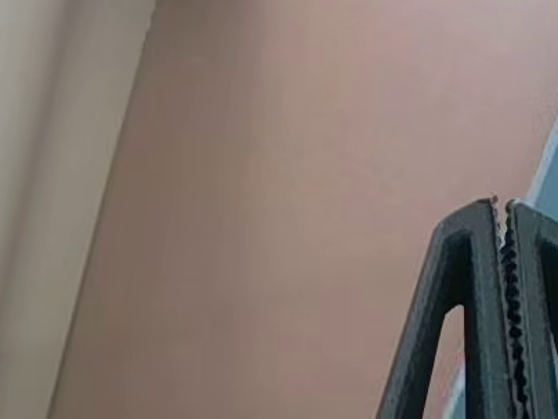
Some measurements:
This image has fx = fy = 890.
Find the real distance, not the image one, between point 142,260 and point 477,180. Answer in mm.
About 226 mm
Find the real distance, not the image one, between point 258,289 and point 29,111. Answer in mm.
About 138 mm
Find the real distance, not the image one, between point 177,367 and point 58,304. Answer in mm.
About 107 mm
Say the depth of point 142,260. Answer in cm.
About 48 cm
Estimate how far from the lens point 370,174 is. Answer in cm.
About 35 cm
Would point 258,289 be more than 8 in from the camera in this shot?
Yes
